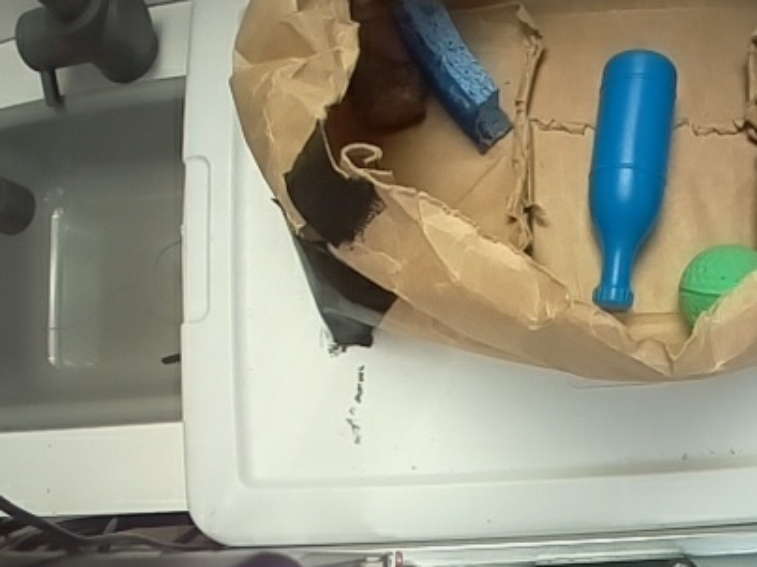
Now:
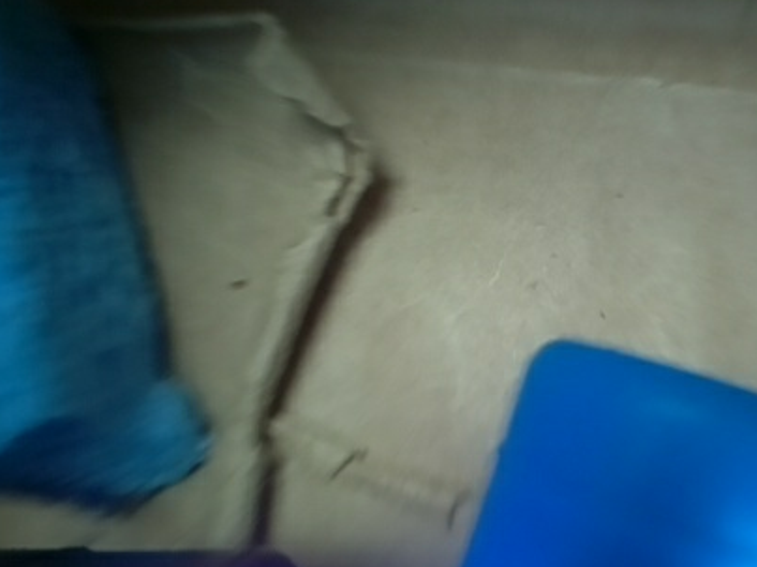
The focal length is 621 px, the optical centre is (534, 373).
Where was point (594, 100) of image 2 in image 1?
[599, 19]
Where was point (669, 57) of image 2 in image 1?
[618, 4]
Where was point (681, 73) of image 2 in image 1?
[622, 8]
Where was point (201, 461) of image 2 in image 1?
[509, 128]
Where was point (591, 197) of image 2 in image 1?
[604, 44]
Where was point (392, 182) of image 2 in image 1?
[546, 49]
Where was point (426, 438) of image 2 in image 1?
[571, 113]
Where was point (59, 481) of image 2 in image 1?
[485, 121]
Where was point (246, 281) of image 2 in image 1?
[510, 81]
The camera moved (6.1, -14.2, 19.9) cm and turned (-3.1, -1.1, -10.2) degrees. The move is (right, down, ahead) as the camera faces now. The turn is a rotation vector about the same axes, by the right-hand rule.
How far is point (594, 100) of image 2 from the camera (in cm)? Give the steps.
Same point in image 1: (599, 19)
Lens distortion: too large to triangulate
Estimated depth ≈ 8.7 cm
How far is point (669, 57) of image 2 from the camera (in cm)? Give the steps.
Same point in image 1: (618, 4)
Lens distortion: too large to triangulate
Estimated depth ≈ 8.7 cm
